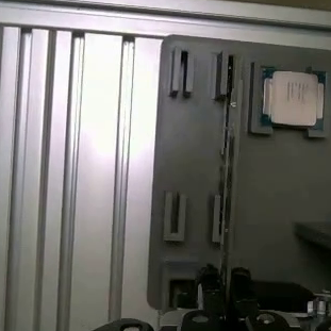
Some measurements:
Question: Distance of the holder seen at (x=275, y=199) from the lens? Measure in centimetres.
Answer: 33

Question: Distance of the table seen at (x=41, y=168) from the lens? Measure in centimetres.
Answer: 33

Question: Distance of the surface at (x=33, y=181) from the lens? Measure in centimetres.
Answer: 33

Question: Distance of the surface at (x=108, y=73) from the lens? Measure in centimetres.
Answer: 33

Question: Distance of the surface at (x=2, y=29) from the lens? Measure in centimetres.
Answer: 33

